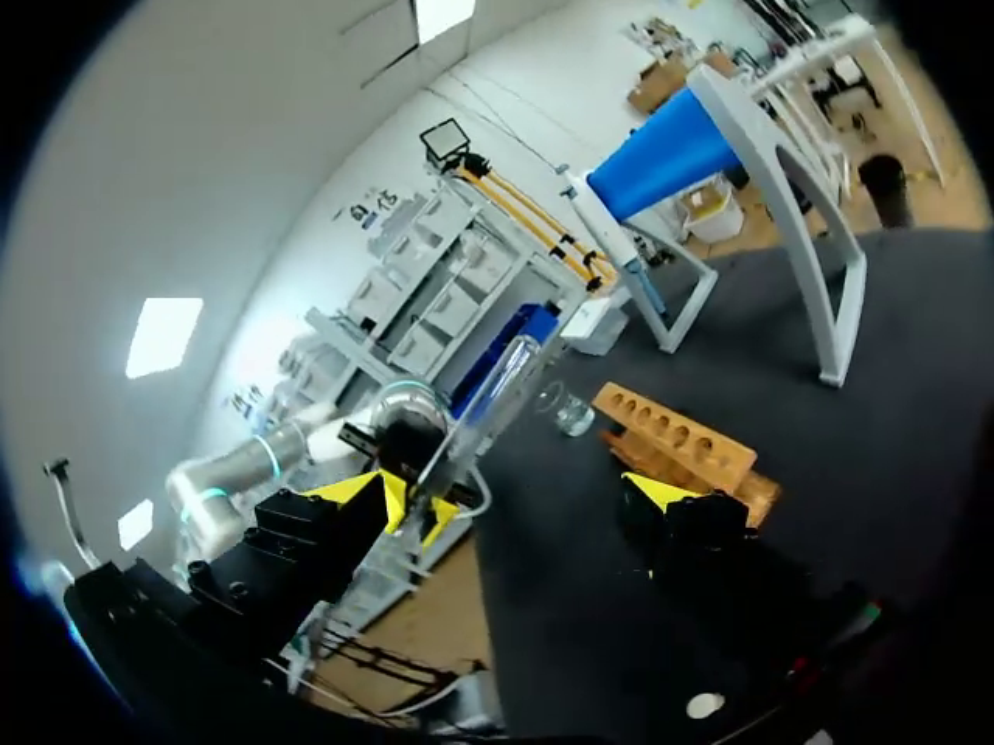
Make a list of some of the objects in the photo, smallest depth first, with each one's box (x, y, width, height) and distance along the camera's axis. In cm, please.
glass beaker: [536, 380, 59, 58]; 51.9 cm
white storage bin: [685, 183, 59, 61]; 164.0 cm
cardboard box: [680, 183, 45, 39]; 167.0 cm
white storage bin: [346, 269, 56, 55]; 181.5 cm
white storage bin: [416, 191, 56, 57]; 182.0 cm
white storage bin: [452, 239, 61, 54]; 183.0 cm
white storage bin: [422, 282, 56, 55]; 183.2 cm
white storage bin: [384, 236, 57, 50]; 185.2 cm
white storage bin: [388, 326, 56, 50]; 186.1 cm

